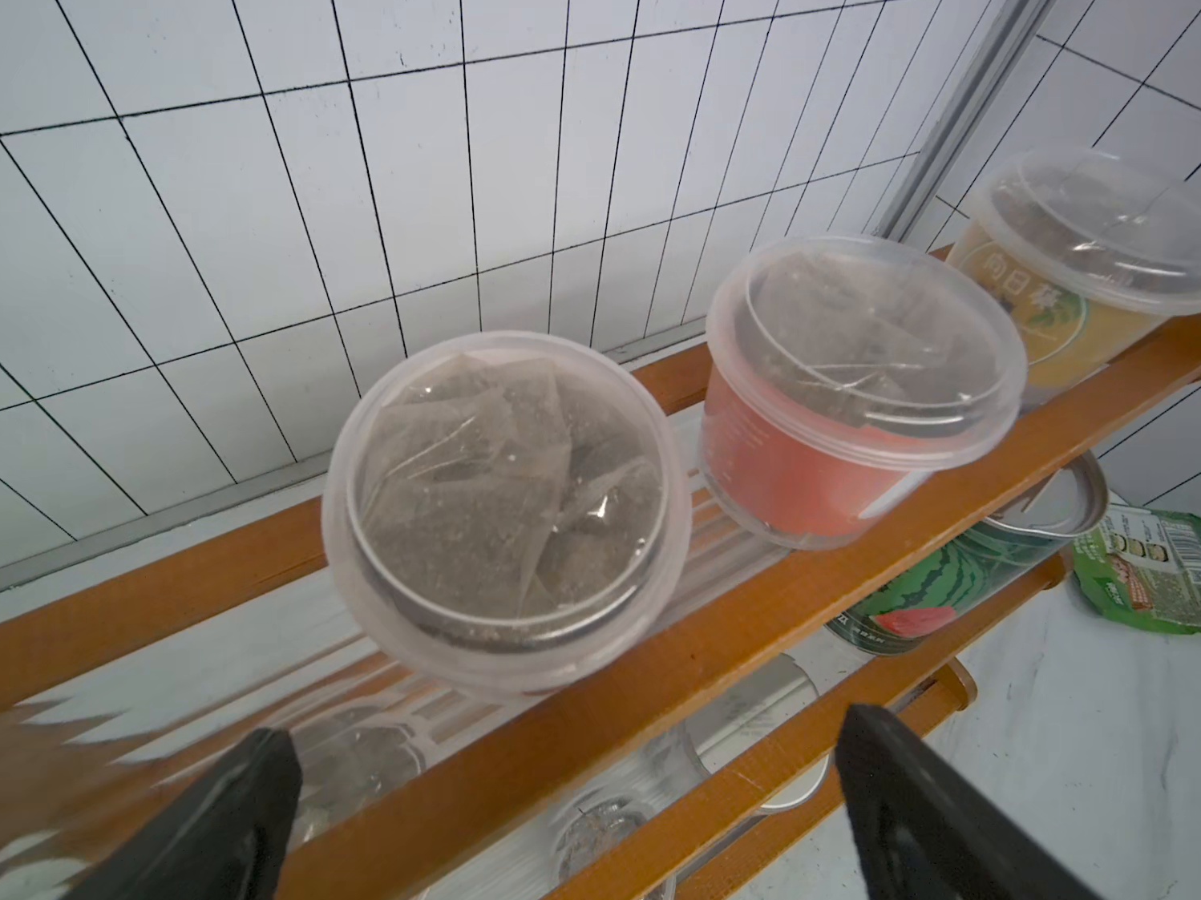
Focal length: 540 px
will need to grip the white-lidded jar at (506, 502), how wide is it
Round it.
My estimate is 0.08 m.
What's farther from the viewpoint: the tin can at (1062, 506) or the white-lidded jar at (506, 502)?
Looks like the tin can.
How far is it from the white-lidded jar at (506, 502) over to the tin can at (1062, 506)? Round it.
0.23 m or so.
